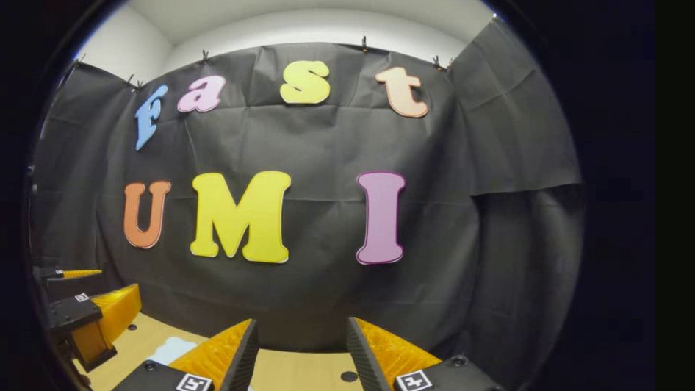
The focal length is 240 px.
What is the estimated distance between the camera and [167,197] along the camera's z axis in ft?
2.591

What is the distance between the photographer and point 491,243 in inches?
33.89

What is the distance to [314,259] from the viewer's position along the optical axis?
74.7 cm

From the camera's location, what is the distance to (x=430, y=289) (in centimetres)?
79.8

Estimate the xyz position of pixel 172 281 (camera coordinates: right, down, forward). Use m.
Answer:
(-0.693, 0.367, 0.719)

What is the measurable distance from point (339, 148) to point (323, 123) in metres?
0.130

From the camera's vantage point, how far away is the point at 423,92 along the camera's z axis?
96.1 centimetres

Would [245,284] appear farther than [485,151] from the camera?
No

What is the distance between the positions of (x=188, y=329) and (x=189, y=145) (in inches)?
35.06

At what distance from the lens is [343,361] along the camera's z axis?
2.190 feet

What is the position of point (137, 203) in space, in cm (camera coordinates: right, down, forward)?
(-91.7, -1.3, 77.8)

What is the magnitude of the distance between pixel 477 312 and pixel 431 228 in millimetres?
486

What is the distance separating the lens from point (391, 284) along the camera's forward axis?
772 millimetres

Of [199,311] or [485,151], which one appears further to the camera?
[485,151]

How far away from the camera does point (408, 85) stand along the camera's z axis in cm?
95.1

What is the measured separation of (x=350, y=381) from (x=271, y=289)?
452mm

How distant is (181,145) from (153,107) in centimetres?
42.0

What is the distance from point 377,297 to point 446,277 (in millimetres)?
282

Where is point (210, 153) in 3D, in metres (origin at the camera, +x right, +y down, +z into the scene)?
(-0.501, -0.203, 0.806)

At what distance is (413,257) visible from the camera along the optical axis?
800 mm
